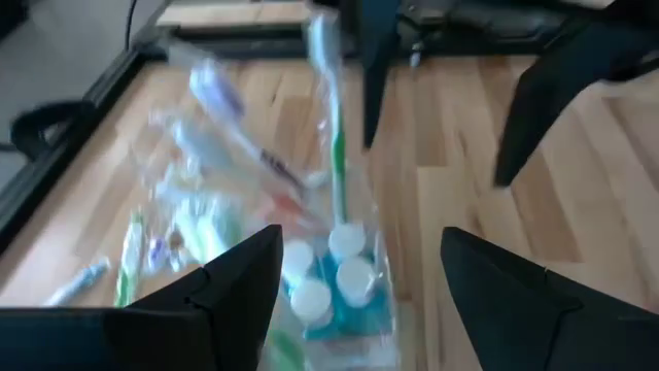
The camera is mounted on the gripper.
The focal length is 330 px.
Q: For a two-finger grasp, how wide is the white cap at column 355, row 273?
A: roughly 0.9 in
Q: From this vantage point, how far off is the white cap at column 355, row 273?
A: Roughly 7.4 in from the viewpoint.
